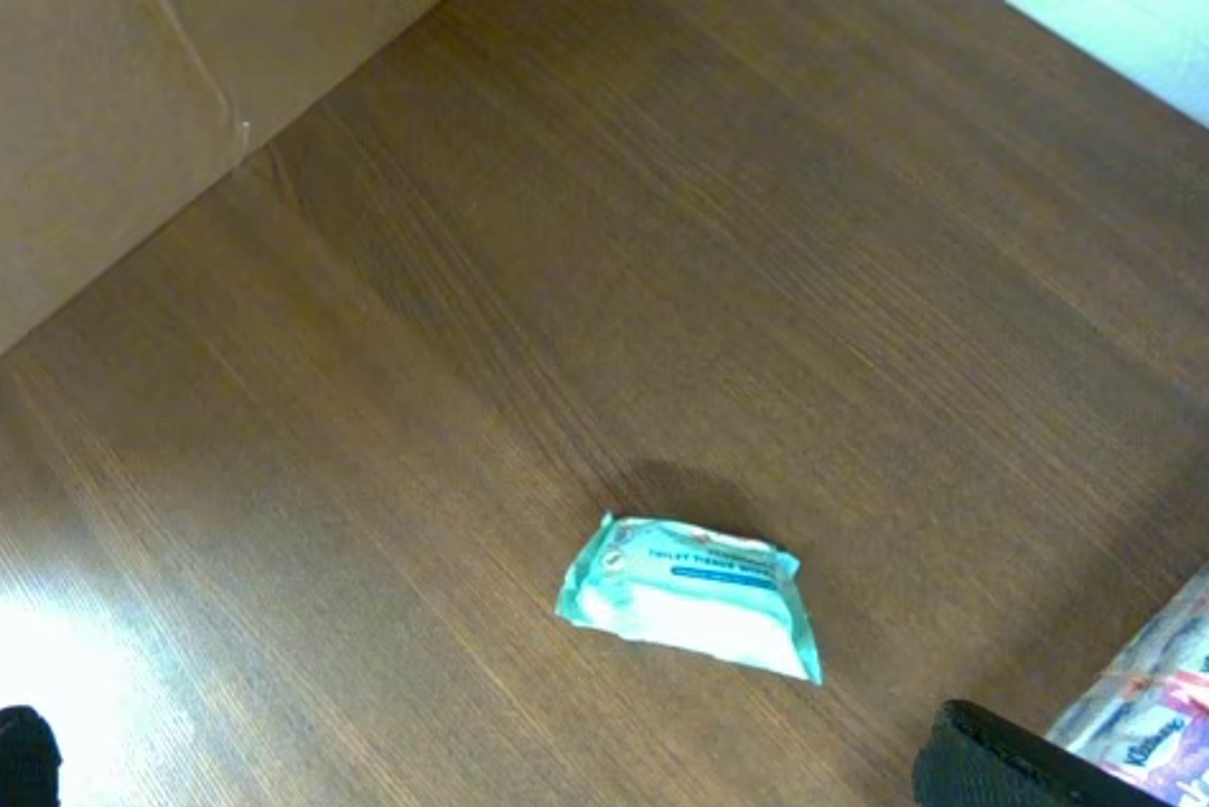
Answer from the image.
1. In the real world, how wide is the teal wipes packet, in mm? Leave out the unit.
57
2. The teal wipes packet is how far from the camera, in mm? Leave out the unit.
390
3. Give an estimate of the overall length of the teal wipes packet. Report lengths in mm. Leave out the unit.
112
